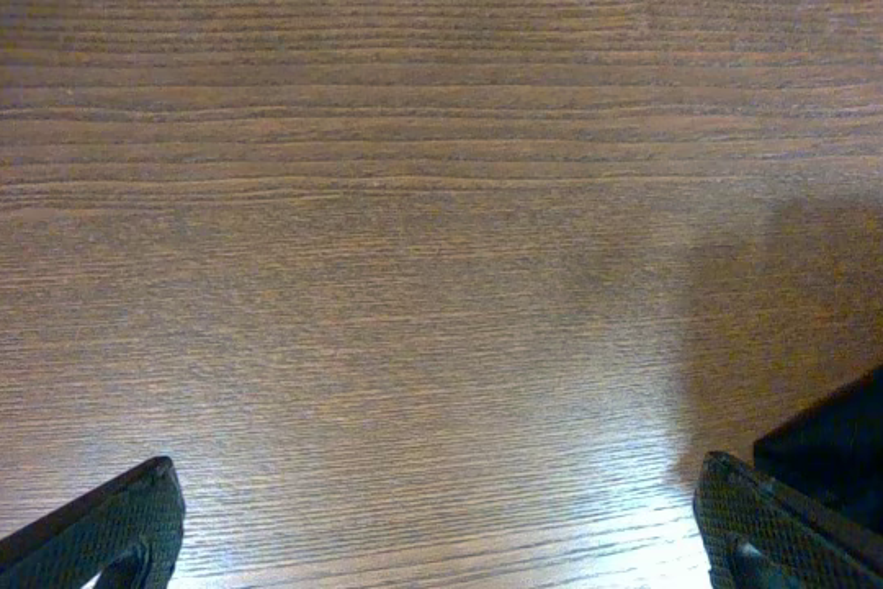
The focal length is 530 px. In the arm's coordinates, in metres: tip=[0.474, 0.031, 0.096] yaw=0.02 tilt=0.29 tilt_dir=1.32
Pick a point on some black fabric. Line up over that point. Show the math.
Black fabric: at (869, 452)
Spot straight below the gripper: (417, 338)
Offset right in the picture ≈ 0.200 m
Offset up in the picture ≈ -0.058 m
Picture right, in the arm's axes = (cos(yaw), sin(yaw)) = (cos(0.02), sin(0.02)) = (1.000, 0.020)
Picture up, in the arm's axes = (-sin(yaw), cos(yaw)) = (-0.020, 1.000)
Move = offset right * picture right + offset up * picture up = 0.200 * (1.000, 0.020) + (-0.058) * (-0.020, 1.000) = (0.201, -0.054) m
New position = tip + move = (0.474, 0.031) + (0.201, -0.054) = (0.675, -0.023) m
Distance to move = sqrt(0.201^2 + (-0.054)^2) = 0.208 m
Lined up to begin with (within 0.02 m)? 0.208 >= 0.02, so no
